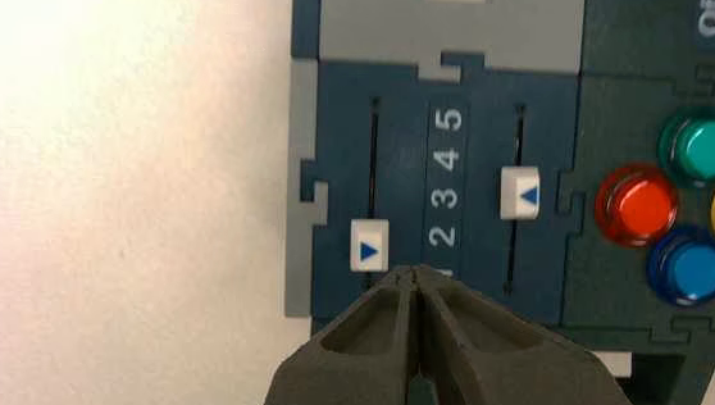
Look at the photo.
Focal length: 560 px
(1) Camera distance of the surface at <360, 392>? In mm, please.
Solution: 77 millimetres
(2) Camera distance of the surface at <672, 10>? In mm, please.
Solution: 207 millimetres
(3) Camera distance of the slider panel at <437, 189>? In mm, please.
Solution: 218 millimetres
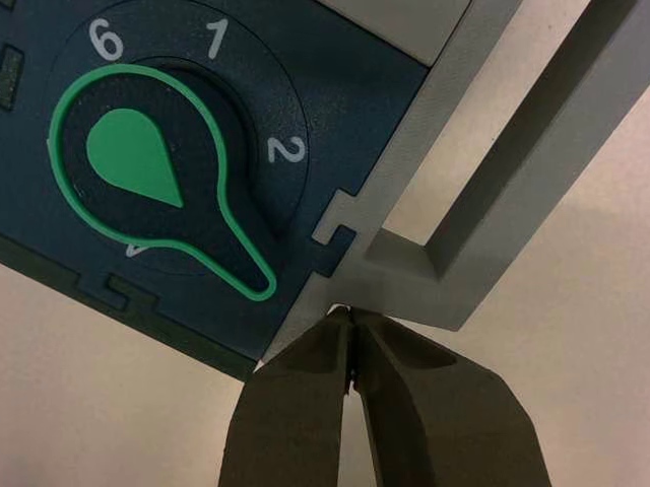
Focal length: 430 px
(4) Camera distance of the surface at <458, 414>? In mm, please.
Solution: 72 millimetres
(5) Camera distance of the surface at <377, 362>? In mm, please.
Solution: 104 millimetres
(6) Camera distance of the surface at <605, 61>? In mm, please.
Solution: 100 millimetres
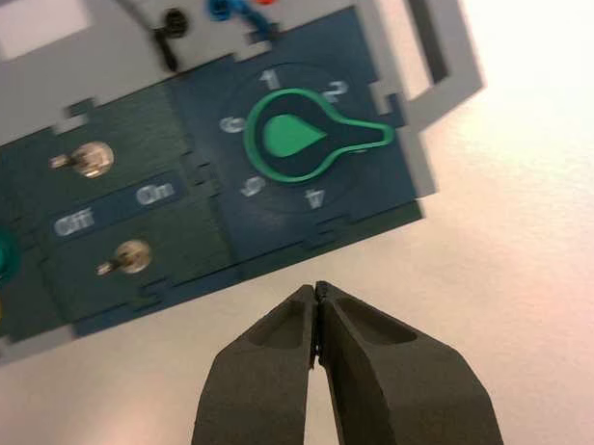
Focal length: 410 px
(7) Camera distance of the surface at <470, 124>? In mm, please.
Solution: 238 millimetres
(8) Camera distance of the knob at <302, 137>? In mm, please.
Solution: 213 millimetres
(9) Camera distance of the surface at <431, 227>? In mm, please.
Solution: 245 millimetres
